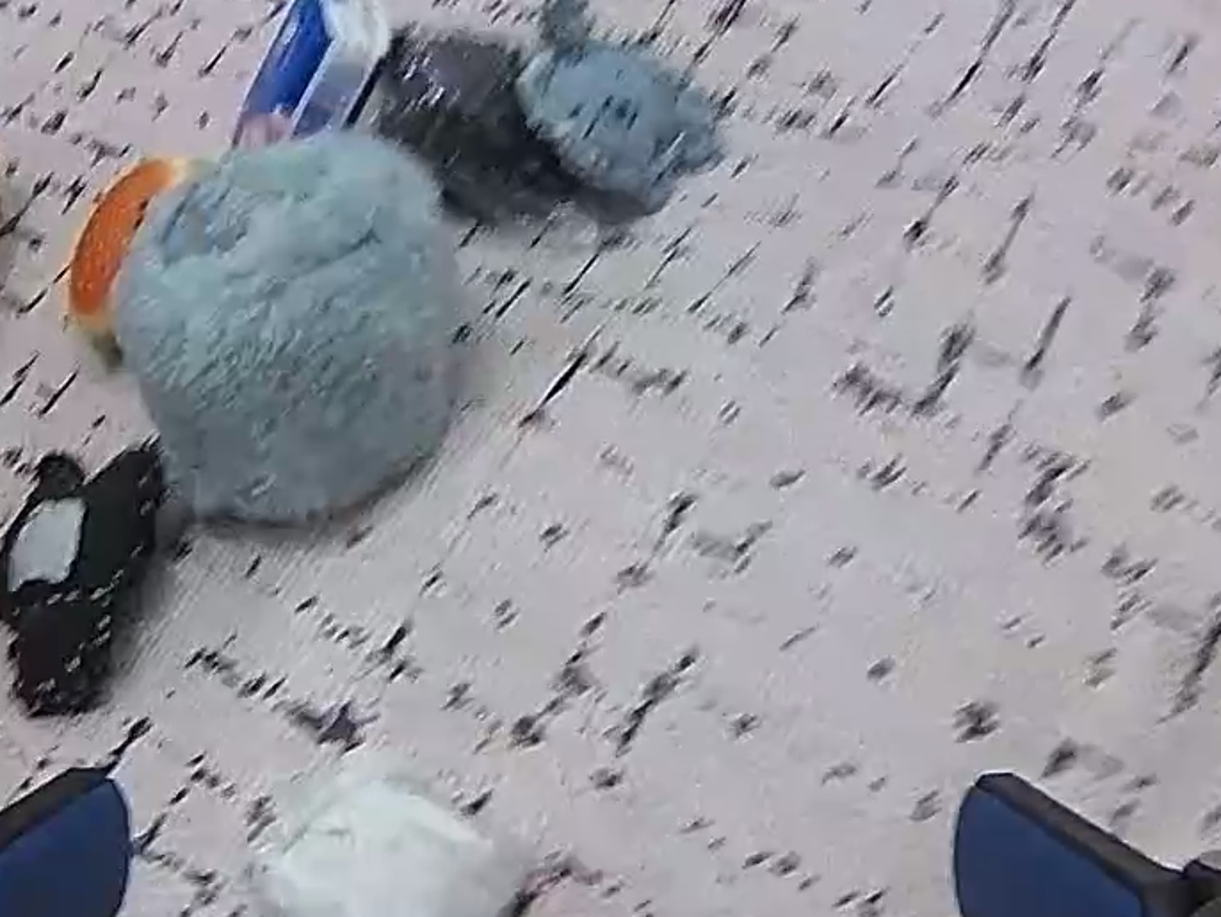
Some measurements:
If the camera moved only as far as the blue-white packet at x=319, y=52 is away, would it still fall short of the white crumpled soft wad?

No

With view-space z negative in front of the camera, would the small grey-blue plush at x=609, y=107 or the white crumpled soft wad have a z of smaller magnitude? Answer the white crumpled soft wad or the small grey-blue plush at x=609, y=107.

The white crumpled soft wad

From the camera's view, is the claim 'the small grey-blue plush at x=609, y=107 is not left of the white crumpled soft wad' mistaken?

No

If the small grey-blue plush at x=609, y=107 tows the fluffy blue plush at x=291, y=337 behind it, which way is the pair heading in the image, left or right?

Right

If you crop this photo from the bottom edge upward, is the white crumpled soft wad the last of the two to be cut away, compared with the blue-white packet at x=319, y=52?

No

With only a small cloth at hand, which would be easier to cover completely, the fluffy blue plush at x=291, y=337 or the white crumpled soft wad?

The white crumpled soft wad

